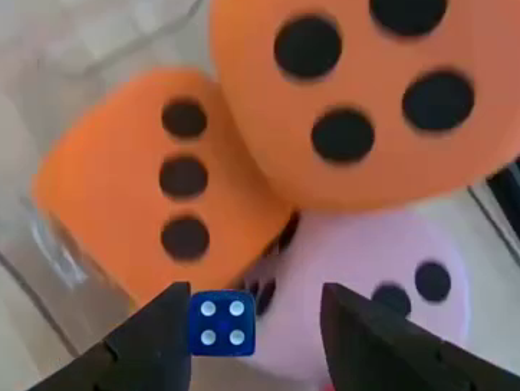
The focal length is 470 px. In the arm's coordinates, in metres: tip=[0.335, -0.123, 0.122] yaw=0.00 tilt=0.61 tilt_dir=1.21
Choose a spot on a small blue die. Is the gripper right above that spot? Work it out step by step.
Small blue die: at (223, 309)
Where the gripper would land: (176, 312)
Offset right in the image ≈ -0.013 m (measured parallel to the ground, though from here the point appears right of the landing spot)
Offset up in the image ≈ -0.002 m
Image right, in the arm's axes = (cos(yaw), sin(yaw)) = (cos(0.00), sin(0.00)) = (1.000, 0.000)
Image up, in the arm's axes = (-sin(yaw), cos(yaw)) = (0.000, 1.000)
Move = offset right × image right + offset up × image up = -0.013 × (1.000, 0.000) + (-0.002) × (0.000, 1.000) = (-0.013, -0.002) m
New position = tip + move = (0.335, -0.123) + (-0.013, -0.002) = (0.322, -0.125) m
Distance to move = √((-0.013)² + (-0.002)²) = 0.013 m
Lined up (within 0.02 m)? 0.013 < 0.02, so yes
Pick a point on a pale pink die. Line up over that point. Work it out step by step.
Pale pink die: at (367, 252)
Where the gripper would land: (176, 312)
Offset right in the image ≈ 0.049 m
Offset up in the image ≈ 0.018 m
Image right, in the arm's axes = (cos(yaw), sin(yaw)) = (cos(0.00), sin(0.00)) = (1.000, 0.000)
Image up, in the arm's axes = (-sin(yaw), cos(yaw)) = (0.000, 1.000)
Move = offset right × image right + offset up × image up = 0.049 × (1.000, 0.000) + 0.018 × (0.000, 1.000) = (0.049, 0.018) m
New position = tip + move = (0.335, -0.123) + (0.049, 0.018) = (0.384, -0.105) m
Distance to move = √(0.049² + 0.018²) = 0.052 m
Lined up before moving (within 0.02 m)? 0.052 ≥ 0.02, so no
